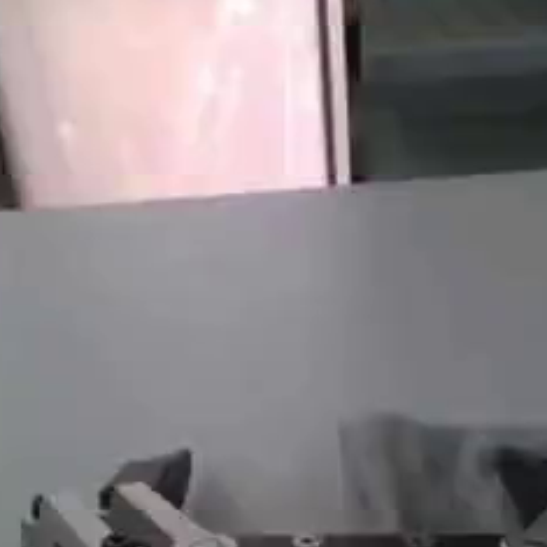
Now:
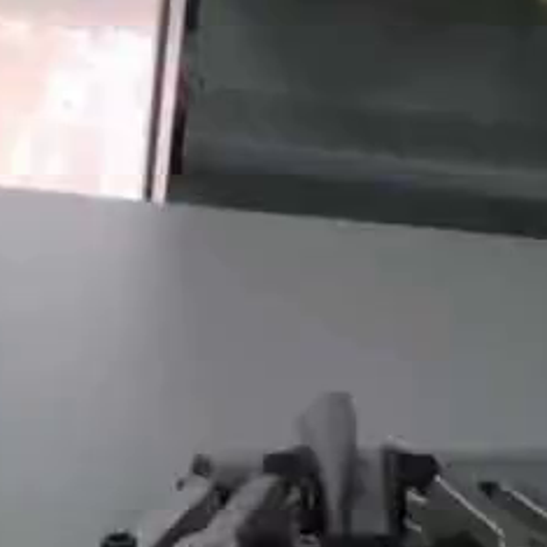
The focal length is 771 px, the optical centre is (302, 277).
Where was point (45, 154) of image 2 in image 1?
[217, 94]
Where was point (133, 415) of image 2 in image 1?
out of view
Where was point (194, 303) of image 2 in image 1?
[415, 406]
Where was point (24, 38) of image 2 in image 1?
out of view
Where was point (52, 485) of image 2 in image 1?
out of view
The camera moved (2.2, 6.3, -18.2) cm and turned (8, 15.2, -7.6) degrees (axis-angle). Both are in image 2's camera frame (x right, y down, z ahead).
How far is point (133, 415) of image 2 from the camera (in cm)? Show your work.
Same point in image 1: out of view, so can't triangulate
Estimated depth ≈ 31.5 cm
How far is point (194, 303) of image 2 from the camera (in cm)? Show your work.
Same point in image 1: (415, 406)
Lens distortion: small
With the camera's turn undone = (415, 406) rotated by (-8, -15.2, 7.6) degrees = (184, 521)
Disparity in y = 521 − 303 = 218 px
Pixels from centre = 521 − 277 = 244 px
Depth = (focal length × move down − pixels from centre × move ahead) / disparity = (771 × 6.3 − 244 × (-18.2)) / 218 = (4857.3 − (-4440.8)) / 218 = 9298.1 / 218 = 42.7 cm
